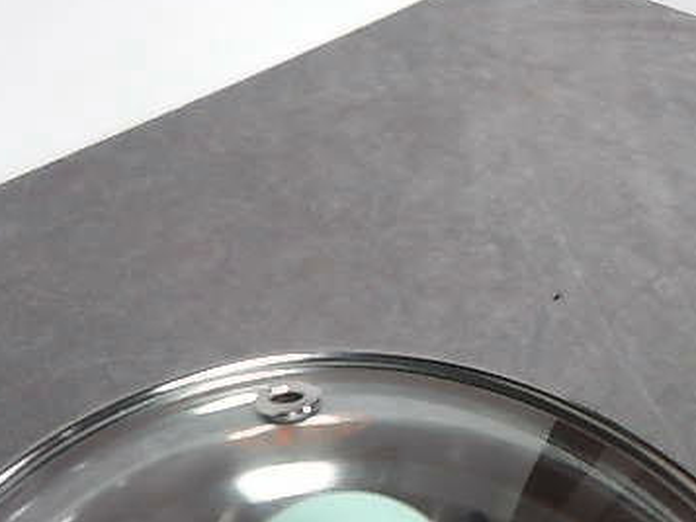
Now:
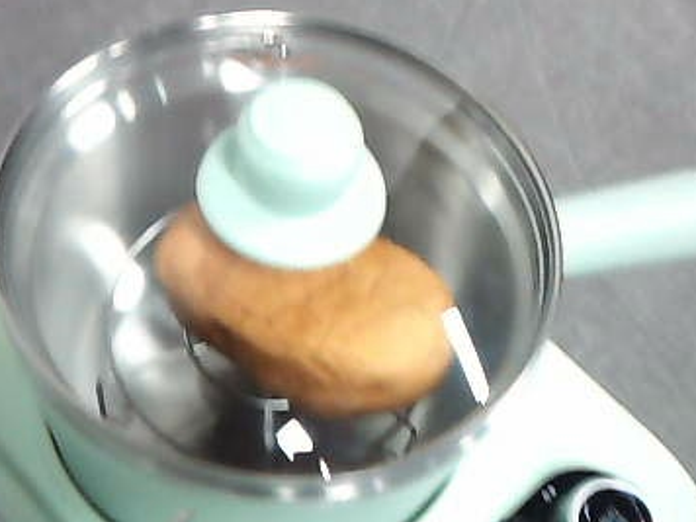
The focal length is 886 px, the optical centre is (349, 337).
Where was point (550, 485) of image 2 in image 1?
out of view
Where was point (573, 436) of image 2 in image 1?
out of view
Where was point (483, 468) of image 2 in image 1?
out of view
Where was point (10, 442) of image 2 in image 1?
out of view
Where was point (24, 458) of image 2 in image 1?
out of view
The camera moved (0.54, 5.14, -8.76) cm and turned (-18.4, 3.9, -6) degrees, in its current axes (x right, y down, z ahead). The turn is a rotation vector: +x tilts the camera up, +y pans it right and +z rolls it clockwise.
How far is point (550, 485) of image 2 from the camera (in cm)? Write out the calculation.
Match in image 1: out of view, so can't triangulate
Depth by eye ≈ 31.4 cm
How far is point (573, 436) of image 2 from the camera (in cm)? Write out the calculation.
Match in image 1: out of view, so can't triangulate
Depth by eye ≈ 32.6 cm
